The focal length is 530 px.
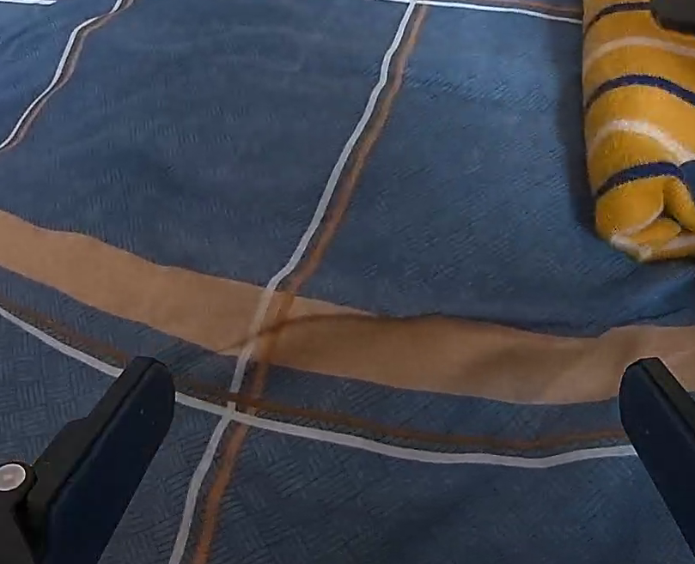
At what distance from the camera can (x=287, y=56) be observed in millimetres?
239

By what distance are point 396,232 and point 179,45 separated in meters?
0.16

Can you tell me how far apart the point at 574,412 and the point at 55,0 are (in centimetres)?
37.8

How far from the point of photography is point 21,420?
163 millimetres

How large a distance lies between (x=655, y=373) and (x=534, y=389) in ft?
0.22

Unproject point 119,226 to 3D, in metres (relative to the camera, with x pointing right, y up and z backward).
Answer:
(-0.094, 0.020, -0.202)

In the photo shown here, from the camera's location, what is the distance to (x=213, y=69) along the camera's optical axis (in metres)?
0.24

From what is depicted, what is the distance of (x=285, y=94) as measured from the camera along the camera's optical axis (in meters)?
0.23

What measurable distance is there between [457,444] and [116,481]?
10.1 cm

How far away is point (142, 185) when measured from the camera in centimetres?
21.0

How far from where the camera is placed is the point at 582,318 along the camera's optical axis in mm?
165

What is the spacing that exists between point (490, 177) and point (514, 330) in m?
0.06

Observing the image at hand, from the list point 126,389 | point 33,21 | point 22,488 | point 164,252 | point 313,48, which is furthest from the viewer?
point 33,21

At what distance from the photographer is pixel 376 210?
0.641 ft

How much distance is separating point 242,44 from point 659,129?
20.1 cm

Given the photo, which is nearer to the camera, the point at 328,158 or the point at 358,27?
the point at 328,158

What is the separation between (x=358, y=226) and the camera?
193 millimetres

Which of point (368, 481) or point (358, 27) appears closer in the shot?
point (368, 481)

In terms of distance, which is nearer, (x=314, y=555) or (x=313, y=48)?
(x=314, y=555)

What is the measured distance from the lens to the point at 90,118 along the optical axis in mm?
232

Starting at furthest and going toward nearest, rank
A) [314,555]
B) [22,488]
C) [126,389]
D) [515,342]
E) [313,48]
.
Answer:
1. [313,48]
2. [515,342]
3. [314,555]
4. [126,389]
5. [22,488]

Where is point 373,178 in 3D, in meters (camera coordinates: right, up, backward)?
(0.010, 0.040, -0.202)

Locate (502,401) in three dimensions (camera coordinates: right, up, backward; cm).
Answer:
(4.7, -3.8, -15.7)
